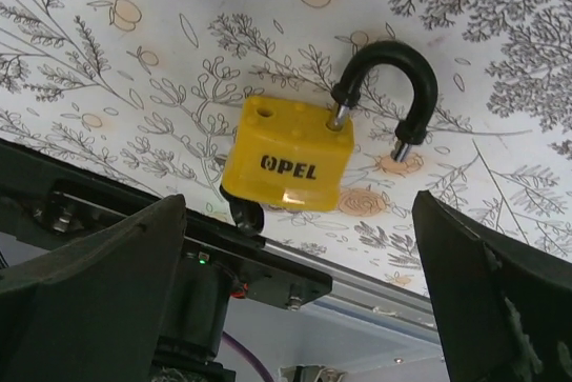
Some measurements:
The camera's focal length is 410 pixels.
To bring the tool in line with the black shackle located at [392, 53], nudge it right.
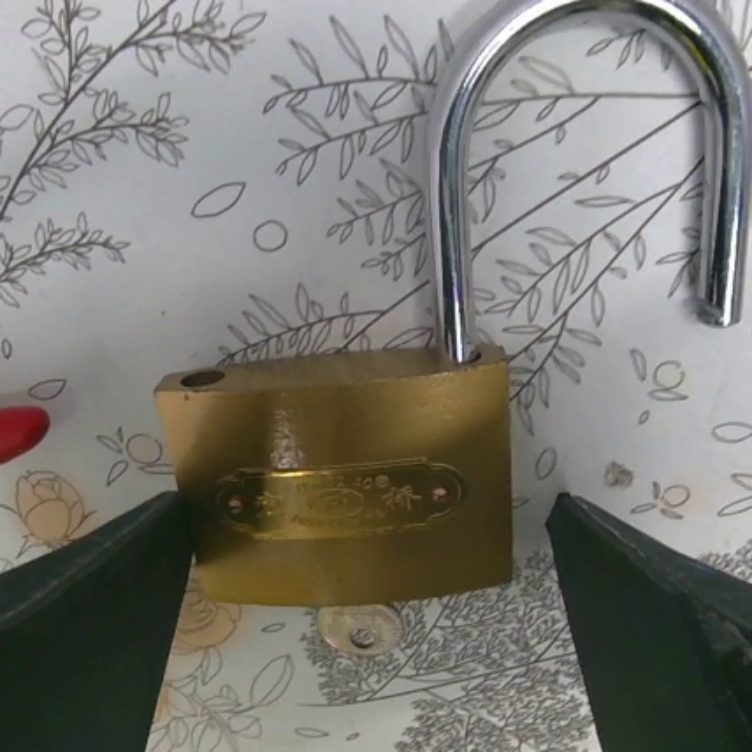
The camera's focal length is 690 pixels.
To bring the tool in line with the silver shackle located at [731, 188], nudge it right.
